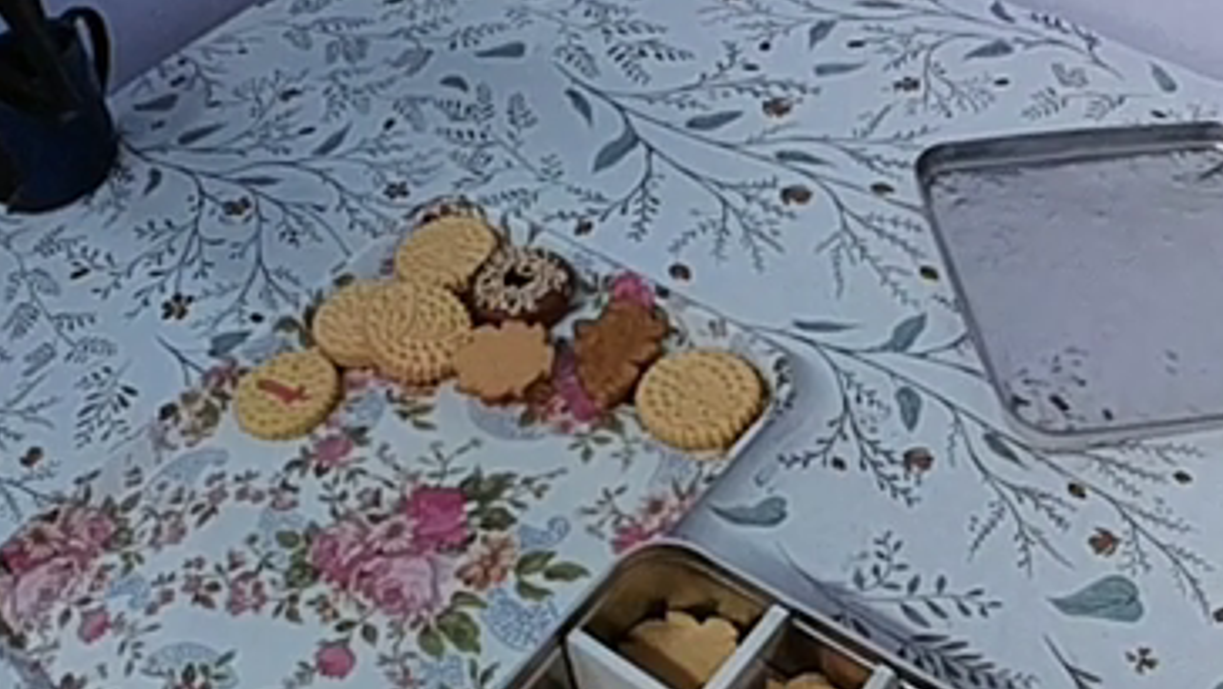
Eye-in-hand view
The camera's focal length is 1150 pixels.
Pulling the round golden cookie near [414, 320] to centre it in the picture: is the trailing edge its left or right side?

Left

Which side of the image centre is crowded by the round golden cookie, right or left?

Left

